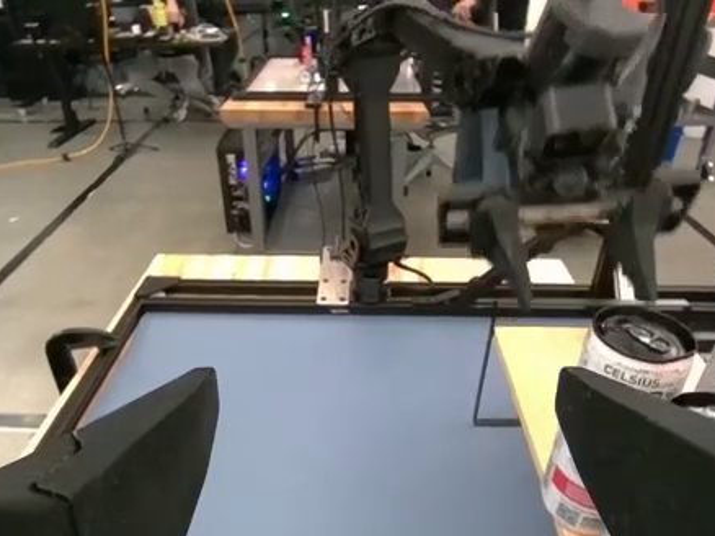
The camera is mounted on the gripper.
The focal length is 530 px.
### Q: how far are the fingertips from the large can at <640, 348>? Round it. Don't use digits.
twenty-five centimetres

